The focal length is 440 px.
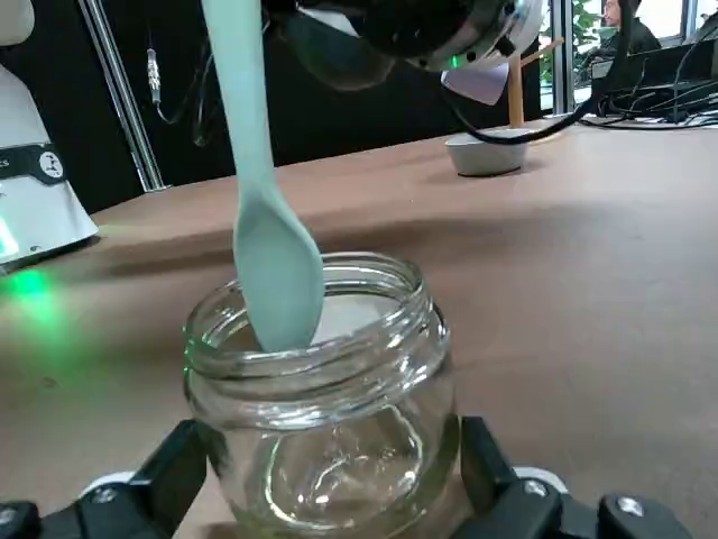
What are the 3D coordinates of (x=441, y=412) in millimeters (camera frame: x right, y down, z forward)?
(25, 43, 133)

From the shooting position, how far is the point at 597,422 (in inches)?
6.14

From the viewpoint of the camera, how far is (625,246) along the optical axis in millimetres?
299

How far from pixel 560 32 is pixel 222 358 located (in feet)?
4.180

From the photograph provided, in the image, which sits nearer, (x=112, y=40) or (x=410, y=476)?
(x=410, y=476)

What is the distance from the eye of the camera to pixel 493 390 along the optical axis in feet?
0.602

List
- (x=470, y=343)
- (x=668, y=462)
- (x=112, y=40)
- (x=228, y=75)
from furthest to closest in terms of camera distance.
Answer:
(x=112, y=40)
(x=470, y=343)
(x=668, y=462)
(x=228, y=75)

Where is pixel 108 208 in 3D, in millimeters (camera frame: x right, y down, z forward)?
(-641, -160, 1097)

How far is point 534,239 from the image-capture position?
0.344 meters

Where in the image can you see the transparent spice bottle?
[325,416]

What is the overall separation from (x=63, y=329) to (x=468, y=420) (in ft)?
1.114

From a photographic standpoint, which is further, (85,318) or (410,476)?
(85,318)

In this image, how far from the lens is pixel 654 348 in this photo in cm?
18.9

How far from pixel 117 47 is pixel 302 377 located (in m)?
1.341

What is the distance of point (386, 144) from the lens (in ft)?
4.009

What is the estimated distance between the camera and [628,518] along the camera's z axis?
3.41 inches

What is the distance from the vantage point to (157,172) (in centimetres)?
125.0

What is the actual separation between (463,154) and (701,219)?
333mm

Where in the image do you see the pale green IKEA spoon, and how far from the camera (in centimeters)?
(265, 224), 12.8 centimeters
